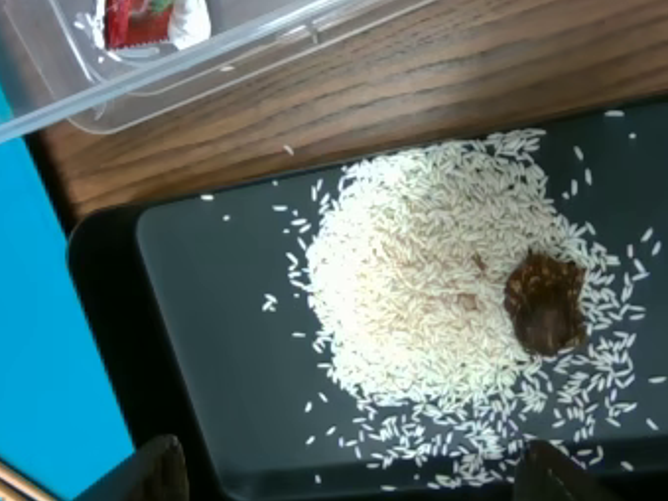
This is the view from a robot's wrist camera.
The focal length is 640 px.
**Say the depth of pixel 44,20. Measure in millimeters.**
It's about 272 mm away.

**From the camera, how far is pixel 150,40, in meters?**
The depth is 0.242 m.

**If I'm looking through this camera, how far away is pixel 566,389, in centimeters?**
It's roughly 28.5 cm from the lens.

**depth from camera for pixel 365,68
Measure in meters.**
Looks like 0.261 m.

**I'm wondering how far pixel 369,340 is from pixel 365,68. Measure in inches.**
Somewhere around 4.7 in.

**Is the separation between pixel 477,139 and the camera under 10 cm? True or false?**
false

